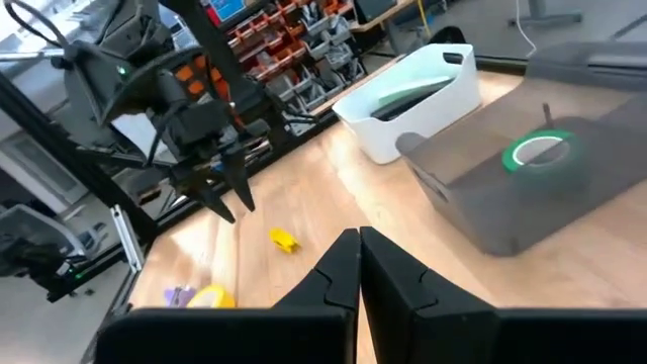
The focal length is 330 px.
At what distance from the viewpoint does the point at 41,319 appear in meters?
2.81

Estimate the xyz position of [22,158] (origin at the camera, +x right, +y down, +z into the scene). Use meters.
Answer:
(-3.557, -0.293, 3.806)

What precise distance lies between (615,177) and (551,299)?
102mm

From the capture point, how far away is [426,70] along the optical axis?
1.788 feet

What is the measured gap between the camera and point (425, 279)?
0.223ft

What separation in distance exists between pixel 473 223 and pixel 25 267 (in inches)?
35.56

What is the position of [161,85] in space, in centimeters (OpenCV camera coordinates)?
(-19.0, -11.4, 37.8)

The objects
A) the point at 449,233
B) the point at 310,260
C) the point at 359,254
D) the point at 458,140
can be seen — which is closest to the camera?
the point at 359,254

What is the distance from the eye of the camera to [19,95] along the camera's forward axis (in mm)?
564

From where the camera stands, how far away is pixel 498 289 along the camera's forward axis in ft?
0.81

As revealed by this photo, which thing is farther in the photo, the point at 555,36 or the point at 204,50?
the point at 555,36

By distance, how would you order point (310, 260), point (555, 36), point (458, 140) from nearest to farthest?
point (458, 140) < point (310, 260) < point (555, 36)

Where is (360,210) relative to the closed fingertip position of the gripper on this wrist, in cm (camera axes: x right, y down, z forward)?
(3.5, 1.7, 30.9)

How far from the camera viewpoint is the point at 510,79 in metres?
0.48

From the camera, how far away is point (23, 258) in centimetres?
69.6

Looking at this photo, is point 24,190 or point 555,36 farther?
point 24,190

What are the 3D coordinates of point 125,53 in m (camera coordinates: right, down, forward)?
(-0.231, -0.151, 0.376)

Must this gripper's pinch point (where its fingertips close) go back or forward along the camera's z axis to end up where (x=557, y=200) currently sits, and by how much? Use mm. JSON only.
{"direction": "forward", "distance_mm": 123}

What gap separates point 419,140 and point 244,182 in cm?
21.5

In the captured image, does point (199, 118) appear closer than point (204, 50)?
Yes

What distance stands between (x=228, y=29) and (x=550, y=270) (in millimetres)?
2226

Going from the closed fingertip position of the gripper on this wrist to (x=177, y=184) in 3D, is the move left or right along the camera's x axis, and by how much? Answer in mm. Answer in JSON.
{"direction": "left", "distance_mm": 175}

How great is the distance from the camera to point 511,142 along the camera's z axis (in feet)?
1.17

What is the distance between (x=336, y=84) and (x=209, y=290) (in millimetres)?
2095

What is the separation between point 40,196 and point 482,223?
5.10 m

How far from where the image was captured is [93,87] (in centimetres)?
32.3

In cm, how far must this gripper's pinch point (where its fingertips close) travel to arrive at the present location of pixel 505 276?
20.0
